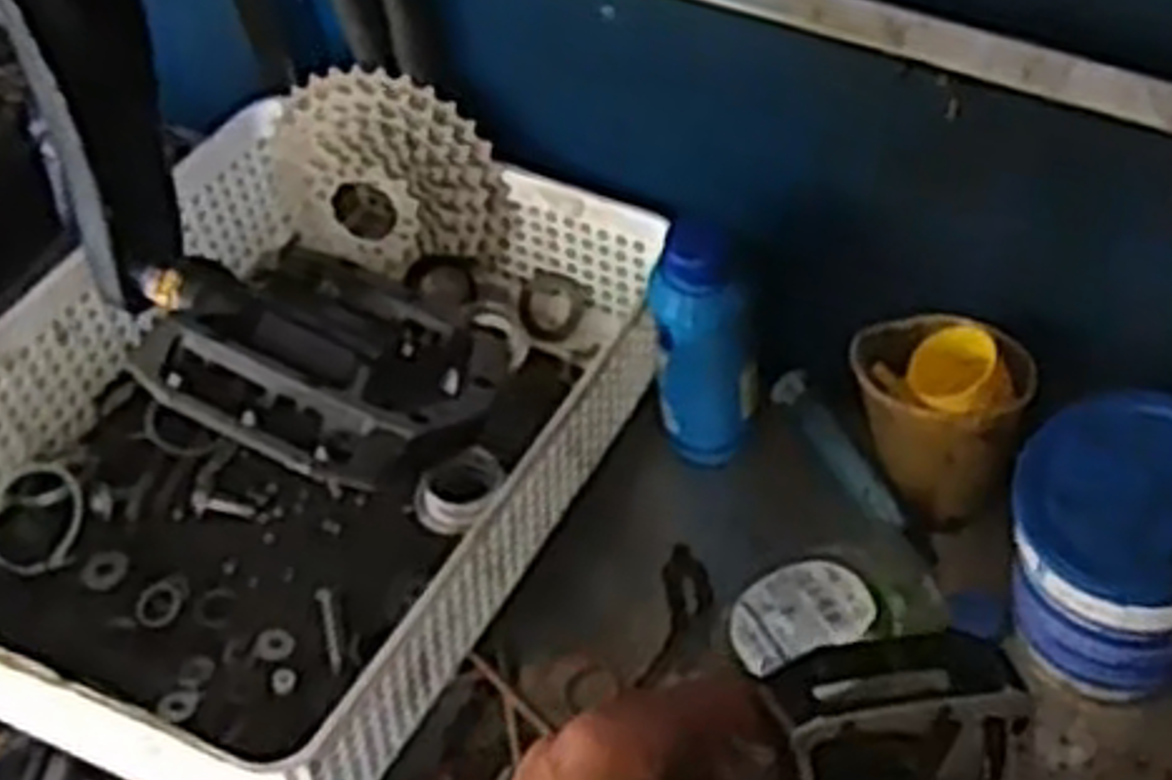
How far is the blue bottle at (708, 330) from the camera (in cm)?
75.5
